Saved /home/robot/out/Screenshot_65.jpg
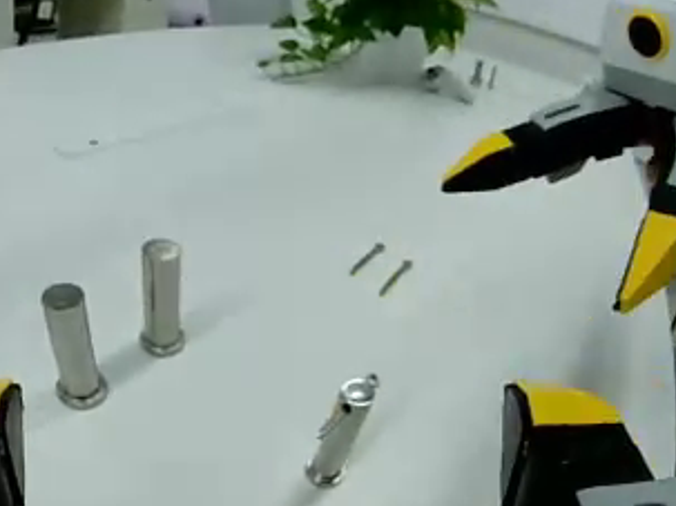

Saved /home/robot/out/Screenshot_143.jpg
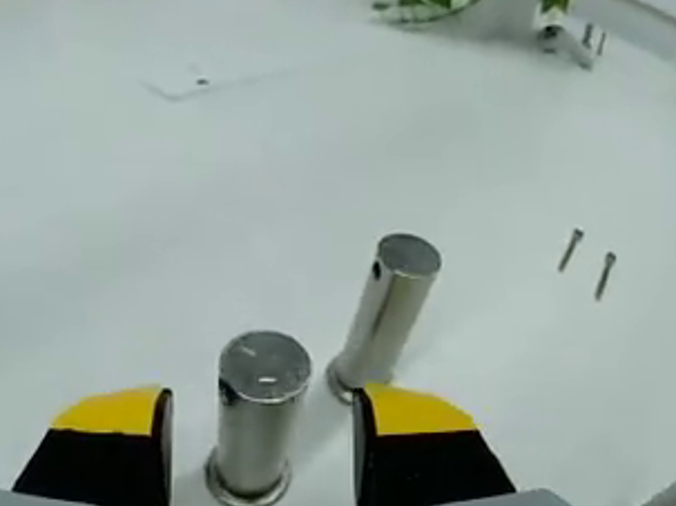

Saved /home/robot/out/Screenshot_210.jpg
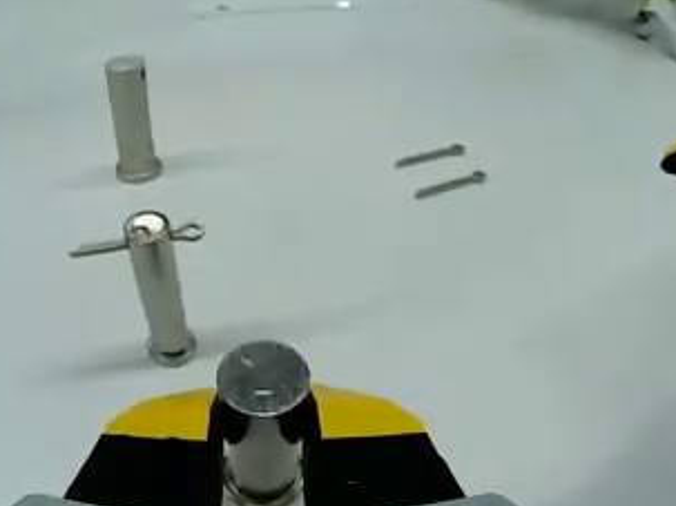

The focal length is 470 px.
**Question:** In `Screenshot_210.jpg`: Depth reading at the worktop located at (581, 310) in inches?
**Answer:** 8.2

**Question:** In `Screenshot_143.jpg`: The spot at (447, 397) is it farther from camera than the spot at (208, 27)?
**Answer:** no

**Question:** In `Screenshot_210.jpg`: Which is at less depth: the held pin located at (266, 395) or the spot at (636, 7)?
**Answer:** held pin located at (266, 395)

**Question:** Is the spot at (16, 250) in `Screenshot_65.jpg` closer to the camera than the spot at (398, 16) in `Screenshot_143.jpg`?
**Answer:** yes

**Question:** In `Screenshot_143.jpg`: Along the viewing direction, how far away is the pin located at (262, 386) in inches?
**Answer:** 3.8

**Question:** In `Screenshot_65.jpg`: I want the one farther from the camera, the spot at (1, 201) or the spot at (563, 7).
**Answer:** spot at (563, 7)

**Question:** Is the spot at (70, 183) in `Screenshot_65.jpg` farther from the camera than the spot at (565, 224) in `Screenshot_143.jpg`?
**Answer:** yes

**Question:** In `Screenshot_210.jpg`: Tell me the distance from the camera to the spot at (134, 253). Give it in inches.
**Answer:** 4.9

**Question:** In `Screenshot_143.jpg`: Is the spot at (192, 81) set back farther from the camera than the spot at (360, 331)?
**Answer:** yes

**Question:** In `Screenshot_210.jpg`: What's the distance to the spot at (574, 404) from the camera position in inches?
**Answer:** 6.8

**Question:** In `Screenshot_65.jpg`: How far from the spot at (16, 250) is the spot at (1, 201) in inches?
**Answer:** 3.1

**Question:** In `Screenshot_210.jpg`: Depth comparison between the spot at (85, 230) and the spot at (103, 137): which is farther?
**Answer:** spot at (103, 137)

